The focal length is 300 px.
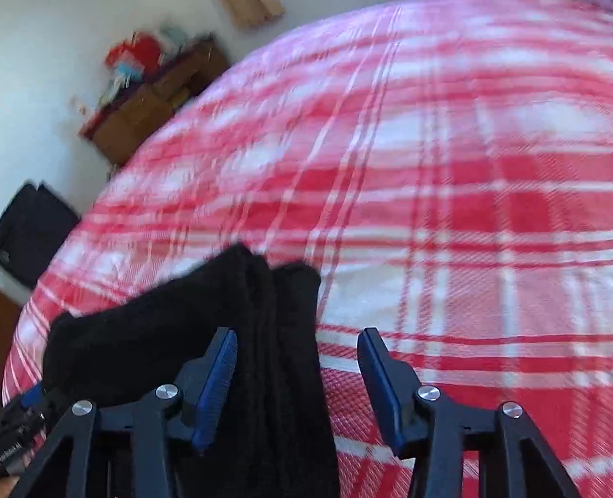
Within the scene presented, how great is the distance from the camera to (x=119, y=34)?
165.5cm

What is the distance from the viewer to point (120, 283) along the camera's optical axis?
0.283m

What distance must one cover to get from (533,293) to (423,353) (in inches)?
2.56

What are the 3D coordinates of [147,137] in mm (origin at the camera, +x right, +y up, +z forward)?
(-1018, 729, 1630)

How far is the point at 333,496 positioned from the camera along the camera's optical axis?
99 mm

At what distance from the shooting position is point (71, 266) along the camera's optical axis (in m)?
0.381

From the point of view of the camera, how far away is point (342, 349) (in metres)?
0.148

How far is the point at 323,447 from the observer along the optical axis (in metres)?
0.114

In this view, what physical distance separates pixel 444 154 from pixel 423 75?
0.572 feet

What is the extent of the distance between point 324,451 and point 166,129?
2.363 feet

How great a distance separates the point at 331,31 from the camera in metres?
0.699

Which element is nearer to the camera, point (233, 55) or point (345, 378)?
point (345, 378)

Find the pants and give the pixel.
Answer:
(239, 358)

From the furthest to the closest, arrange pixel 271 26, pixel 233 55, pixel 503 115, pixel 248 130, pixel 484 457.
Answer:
pixel 233 55 > pixel 271 26 > pixel 248 130 > pixel 503 115 > pixel 484 457

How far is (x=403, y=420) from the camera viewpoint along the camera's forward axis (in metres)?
0.066

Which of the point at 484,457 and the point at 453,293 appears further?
the point at 453,293

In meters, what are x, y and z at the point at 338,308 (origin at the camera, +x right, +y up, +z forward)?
(0.018, -0.033, 0.164)

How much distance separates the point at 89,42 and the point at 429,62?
263.4 centimetres
